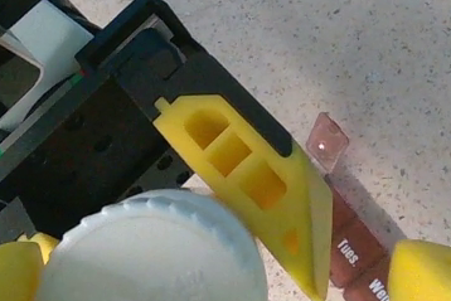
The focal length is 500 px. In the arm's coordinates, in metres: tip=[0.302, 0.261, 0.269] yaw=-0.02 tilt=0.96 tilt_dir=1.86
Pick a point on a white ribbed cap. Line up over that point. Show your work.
White ribbed cap: pixel (146, 297)
Where the gripper would land: (217, 266)
Gap right in the picture ≈ -0.008 m
Gap up in the picture ≈ -0.006 m
Picture right, in the arm's axes = (cos(yaw), sin(yaw)) = (cos(-0.02), sin(-0.02)) = (1.000, -0.020)
Picture up, in the arm's axes = (-sin(yaw), cos(yaw)) = (0.020, 1.000)
Move = gap right · picture right + gap up · picture up = -0.008 · (1.000, -0.020) + (-0.006) · (0.020, 1.000) = (-0.008, -0.006) m
Goal = tip + move = (0.302, 0.261) + (-0.008, -0.006) = (0.294, 0.255) m
Length of the move = √((-0.008)² + (-0.006)²) = 0.010 m
Lined up to begin with (within 0.02 m)? 0.010 < 0.02, so yes
